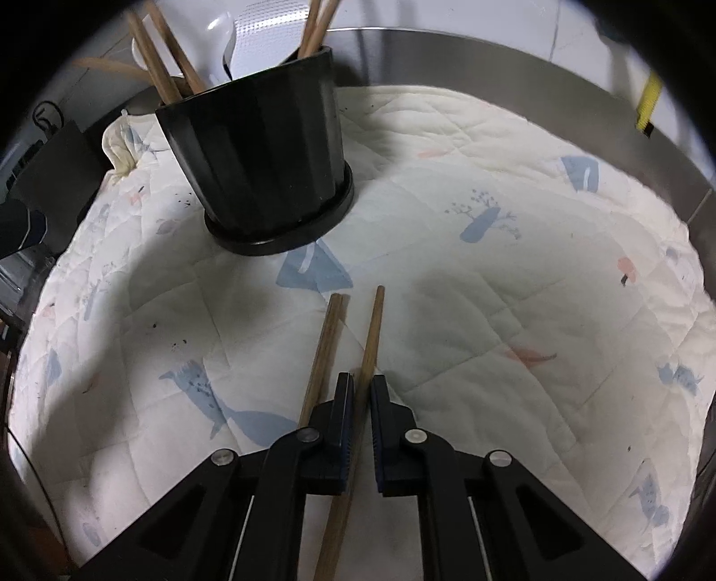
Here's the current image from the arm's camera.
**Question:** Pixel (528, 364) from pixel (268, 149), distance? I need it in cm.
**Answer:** 17.1 cm

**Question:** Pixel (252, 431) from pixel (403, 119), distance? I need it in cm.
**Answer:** 26.5 cm

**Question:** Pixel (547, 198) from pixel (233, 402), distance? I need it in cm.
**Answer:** 26.9 cm

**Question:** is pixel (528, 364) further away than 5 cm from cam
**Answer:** yes

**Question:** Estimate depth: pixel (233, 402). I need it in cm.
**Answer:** 12.5 cm

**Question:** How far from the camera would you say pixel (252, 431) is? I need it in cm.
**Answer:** 11.8 cm

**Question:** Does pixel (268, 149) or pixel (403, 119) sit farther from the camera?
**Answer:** pixel (403, 119)

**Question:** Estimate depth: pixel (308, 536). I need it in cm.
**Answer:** 9.2 cm

